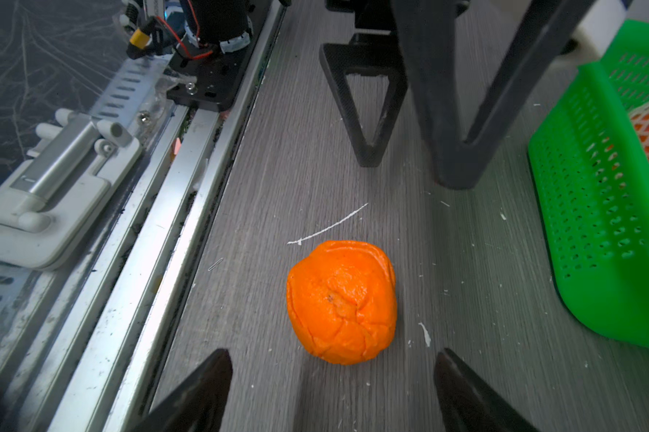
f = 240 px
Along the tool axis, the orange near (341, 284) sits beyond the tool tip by 41 mm.
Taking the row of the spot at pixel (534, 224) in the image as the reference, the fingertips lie below it.
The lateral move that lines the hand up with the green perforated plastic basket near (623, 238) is 176 mm to the right.
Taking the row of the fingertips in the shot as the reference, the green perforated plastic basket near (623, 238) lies above it.
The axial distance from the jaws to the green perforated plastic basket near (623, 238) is 69 mm.
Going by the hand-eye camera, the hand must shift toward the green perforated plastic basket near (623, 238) up.
